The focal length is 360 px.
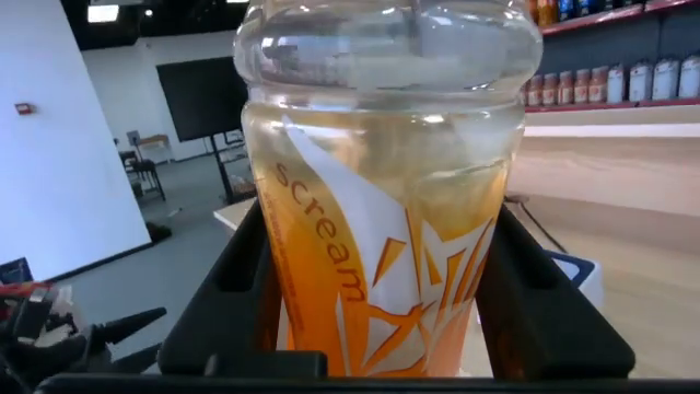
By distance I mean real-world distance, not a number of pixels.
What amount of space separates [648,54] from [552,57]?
1.514 ft

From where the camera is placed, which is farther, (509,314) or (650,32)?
(650,32)

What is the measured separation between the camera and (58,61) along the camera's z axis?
284.8 cm

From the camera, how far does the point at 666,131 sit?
53.0cm

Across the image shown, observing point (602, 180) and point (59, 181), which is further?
point (59, 181)

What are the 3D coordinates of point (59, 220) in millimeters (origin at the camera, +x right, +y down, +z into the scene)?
(-2442, 199, 2975)

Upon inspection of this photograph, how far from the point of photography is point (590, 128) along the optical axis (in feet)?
1.933

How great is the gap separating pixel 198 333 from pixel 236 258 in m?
0.023

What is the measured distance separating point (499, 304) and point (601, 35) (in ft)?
8.035

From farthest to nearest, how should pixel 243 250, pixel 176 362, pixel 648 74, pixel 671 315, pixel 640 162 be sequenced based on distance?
1. pixel 648 74
2. pixel 640 162
3. pixel 671 315
4. pixel 243 250
5. pixel 176 362

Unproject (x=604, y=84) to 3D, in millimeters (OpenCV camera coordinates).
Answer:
(1337, -589, 1859)

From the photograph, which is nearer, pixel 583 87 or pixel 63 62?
pixel 583 87

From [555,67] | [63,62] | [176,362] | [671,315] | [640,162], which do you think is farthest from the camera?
[63,62]

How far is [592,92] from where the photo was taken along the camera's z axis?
1.890 m

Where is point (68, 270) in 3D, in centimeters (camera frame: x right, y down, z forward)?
(-242.3, 63.8, 304.5)

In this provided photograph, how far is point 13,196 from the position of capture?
2.721 metres

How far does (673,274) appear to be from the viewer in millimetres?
459

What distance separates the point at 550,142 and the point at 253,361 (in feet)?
2.644

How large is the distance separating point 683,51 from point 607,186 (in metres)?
1.690

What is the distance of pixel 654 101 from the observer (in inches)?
67.84

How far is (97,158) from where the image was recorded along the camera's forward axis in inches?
121.36

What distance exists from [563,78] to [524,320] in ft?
7.716

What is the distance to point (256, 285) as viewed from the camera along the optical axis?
82mm
